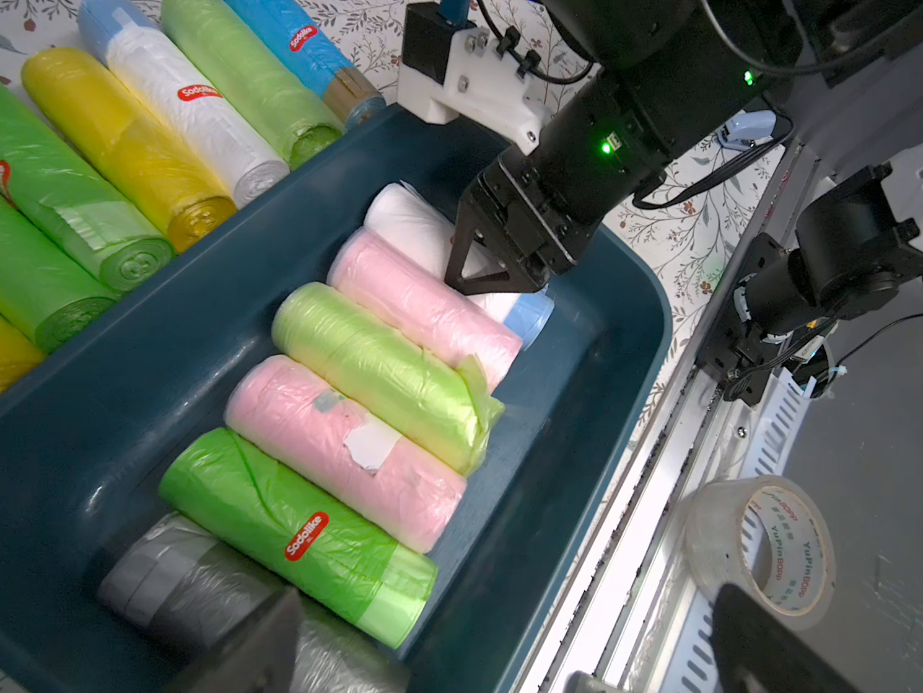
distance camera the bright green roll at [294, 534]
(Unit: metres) 0.211
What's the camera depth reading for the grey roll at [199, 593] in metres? 0.195
